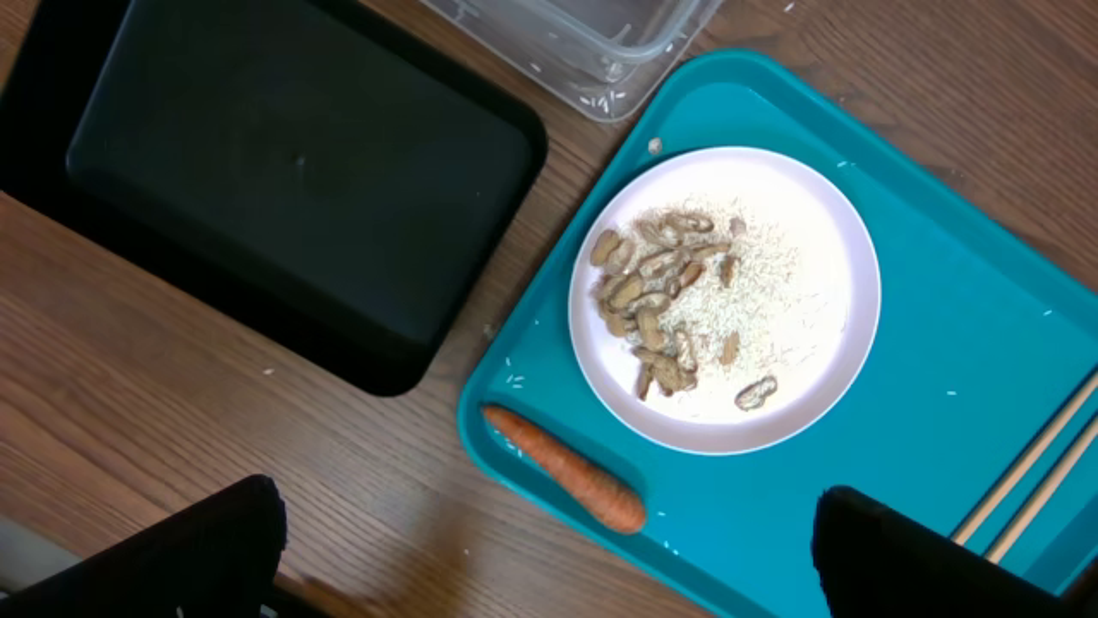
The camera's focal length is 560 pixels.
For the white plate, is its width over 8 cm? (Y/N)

Y

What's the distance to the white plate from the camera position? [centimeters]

33.2

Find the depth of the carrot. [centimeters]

35.0

